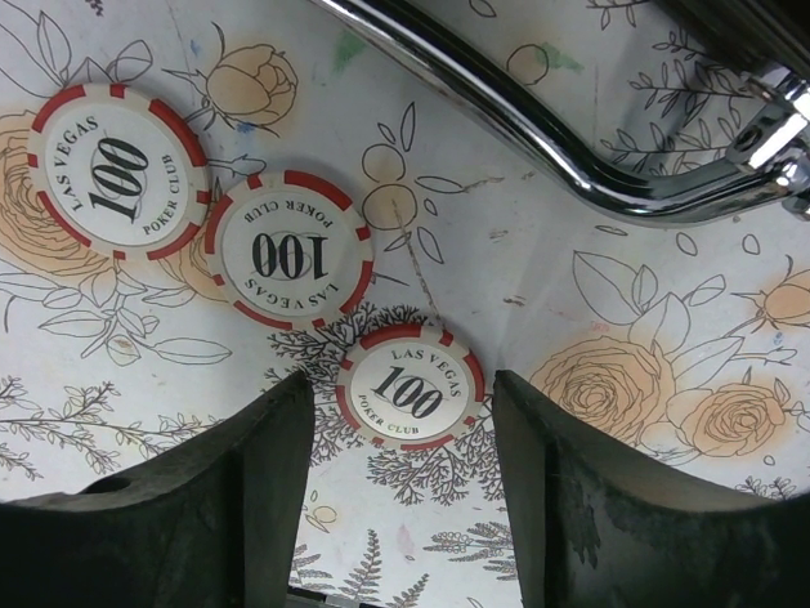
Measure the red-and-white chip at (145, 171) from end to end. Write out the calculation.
True size ≈ 4.0 cm
Edges: (31, 171), (207, 171)
Apparent size = 207 − 31 = 176 px
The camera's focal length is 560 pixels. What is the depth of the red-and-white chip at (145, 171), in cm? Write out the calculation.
Distance = focal length × true size / apparent size = 560 × 4.0 / 176 = 12.7 cm
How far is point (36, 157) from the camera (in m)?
0.12
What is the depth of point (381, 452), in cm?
16.5
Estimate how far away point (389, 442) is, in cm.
16.3
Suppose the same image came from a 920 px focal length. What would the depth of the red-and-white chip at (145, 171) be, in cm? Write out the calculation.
Distance = focal length × true size / apparent size = 920 × 4.0 / 176 = 20.9 cm
